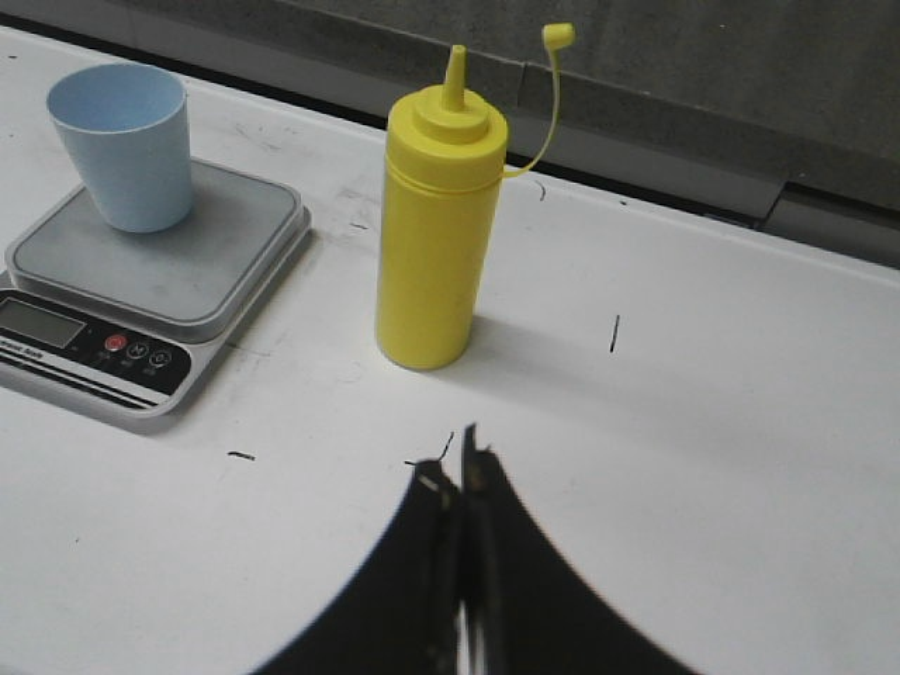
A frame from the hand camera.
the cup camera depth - 15.3 in.
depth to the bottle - 14.2 in.
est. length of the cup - 4.0 in.
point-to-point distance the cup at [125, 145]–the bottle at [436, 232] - 7.2 in.
